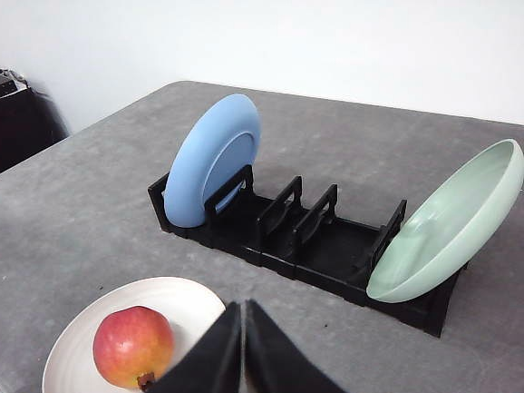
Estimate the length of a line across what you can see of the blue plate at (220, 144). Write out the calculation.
Real size ≈ 18.0 cm
Opposite edges: (166, 213), (254, 106)
Apparent size = √((254 - 166)² + (213 - 106)²) = 139 px
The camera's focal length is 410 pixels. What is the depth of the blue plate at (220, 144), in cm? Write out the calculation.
Depth = focal length · real size / apparent size = 410 · 18.0 / 139 = 53.1 cm
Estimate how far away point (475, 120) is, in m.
0.728
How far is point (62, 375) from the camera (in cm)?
43.4
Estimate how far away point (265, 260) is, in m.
0.523
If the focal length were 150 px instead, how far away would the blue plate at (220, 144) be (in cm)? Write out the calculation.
Depth = focal length · real size / apparent size = 150 · 18.0 / 139 = 19.4 cm
